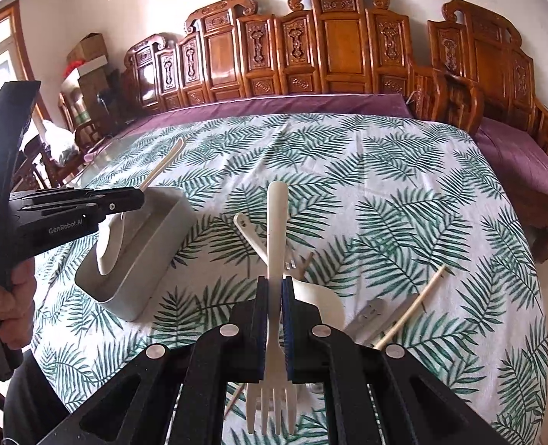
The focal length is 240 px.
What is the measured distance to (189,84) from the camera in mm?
1301

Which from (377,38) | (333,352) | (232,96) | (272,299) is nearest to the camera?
(333,352)

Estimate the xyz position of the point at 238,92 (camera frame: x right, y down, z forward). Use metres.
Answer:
(-0.210, -0.763, 1.234)

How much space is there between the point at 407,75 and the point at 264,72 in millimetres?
755

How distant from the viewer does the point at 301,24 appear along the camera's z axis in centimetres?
89.8

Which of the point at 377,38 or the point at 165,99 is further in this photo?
the point at 165,99

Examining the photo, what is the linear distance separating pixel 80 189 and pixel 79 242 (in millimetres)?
344

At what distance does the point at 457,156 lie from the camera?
373 mm

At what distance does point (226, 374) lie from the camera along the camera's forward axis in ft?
0.208

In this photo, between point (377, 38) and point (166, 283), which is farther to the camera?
point (377, 38)

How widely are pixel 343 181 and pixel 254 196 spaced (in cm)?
14.4

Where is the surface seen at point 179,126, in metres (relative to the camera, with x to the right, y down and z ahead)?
(-0.334, -0.341, 0.741)

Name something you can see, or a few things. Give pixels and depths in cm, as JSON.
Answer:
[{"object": "white fork", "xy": [275, 243], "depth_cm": 13.4}]

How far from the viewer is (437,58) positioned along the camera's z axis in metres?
0.734

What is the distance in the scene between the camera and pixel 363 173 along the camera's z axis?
1.223 feet

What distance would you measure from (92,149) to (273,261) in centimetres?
182.8

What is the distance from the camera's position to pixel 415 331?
0.188 meters

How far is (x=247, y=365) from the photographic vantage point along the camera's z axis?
65 mm
